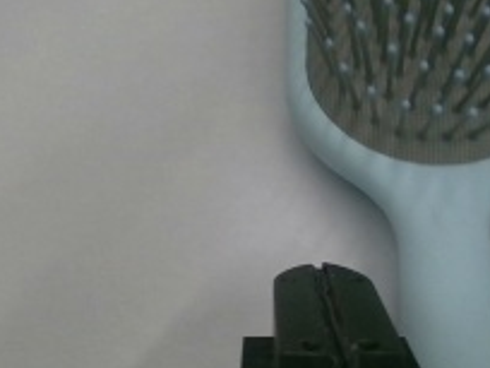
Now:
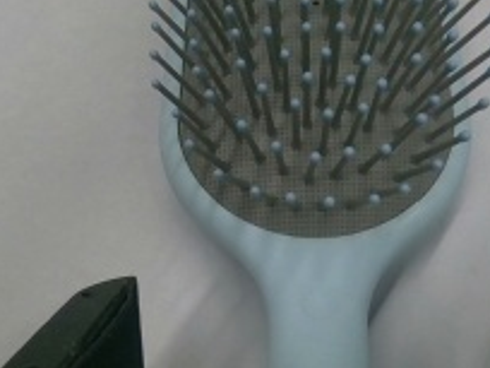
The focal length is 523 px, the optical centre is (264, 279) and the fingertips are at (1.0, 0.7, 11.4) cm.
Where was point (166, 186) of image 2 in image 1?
[289, 130]
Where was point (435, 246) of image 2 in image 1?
out of view
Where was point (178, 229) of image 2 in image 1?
[296, 174]
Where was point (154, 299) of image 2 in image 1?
[277, 234]
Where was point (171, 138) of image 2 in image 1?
[302, 83]
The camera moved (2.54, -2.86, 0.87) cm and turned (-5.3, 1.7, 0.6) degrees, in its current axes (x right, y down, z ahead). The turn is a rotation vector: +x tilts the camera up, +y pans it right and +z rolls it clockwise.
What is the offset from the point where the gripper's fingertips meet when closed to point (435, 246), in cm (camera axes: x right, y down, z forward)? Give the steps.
In image 1: out of view, so can't triangulate
Estimated depth ≈ 12.7 cm
Right of the camera = (x - centre x) × depth / focal length = (435 - 264) × 12.7 / 523 = 4.2 cm
Down from the camera = (y - centre y) × depth / focal length = (246 - 279) × 12.7 / 523 = -0.8 cm
Offset = (right, down, depth) - fingertips = (4.2, -0.8, 12.7) - (1.0, 0.7, 11.4) = (3.2, -1.5, 1.3) cm
Would closing now pinch that exact spot? no
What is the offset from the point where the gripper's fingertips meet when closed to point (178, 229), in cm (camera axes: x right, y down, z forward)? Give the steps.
In image 1: (296, 174)
Lens distortion: small
With the camera's turn undone = (296, 174) rotated by (5.3, -1.7, -0.6) degrees = (280, 122)
Shift in y = 122 - 229 = -107 px
Pixels from centre = 122 - 279 = -157 px
Depth = (focal length × move down - pixels from centre × move ahead) / shift = (523 × (-2.86) - (-157) × 0.87) / (-107) = (-1495.78 - (-136.59)) / (-107) = -1359.19 / (-107) = 12.7 cm
Right of the camera = (x - centre x) × depth / focal length = (178 - 264) × 12.7 / 523 = -2.1 cm
Down from the camera = (y - centre y) × depth / focal length = (229 - 279) × 12.7 / 523 = -1.2 cm
Offset = (right, down, depth) - fingertips = (-2.1, -1.2, 12.7) - (1.0, 0.7, 11.4) = (-3.1, -1.9, 1.3) cm
Would closing now pinch that exact spot? no
